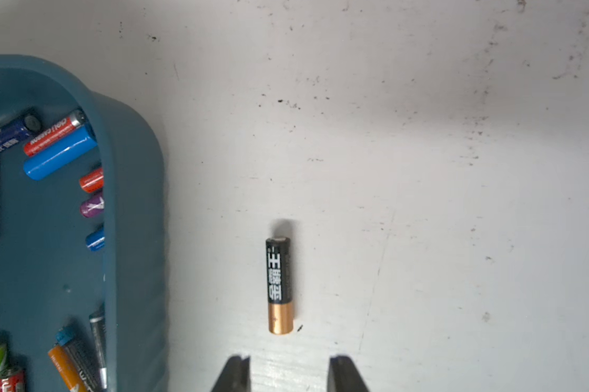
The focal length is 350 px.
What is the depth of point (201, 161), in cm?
20.9
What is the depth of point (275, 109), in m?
0.199
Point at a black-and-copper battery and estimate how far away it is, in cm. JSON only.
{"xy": [277, 245], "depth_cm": 19.0}
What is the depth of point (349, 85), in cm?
19.2
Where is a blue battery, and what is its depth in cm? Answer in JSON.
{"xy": [21, 129], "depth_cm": 21.4}
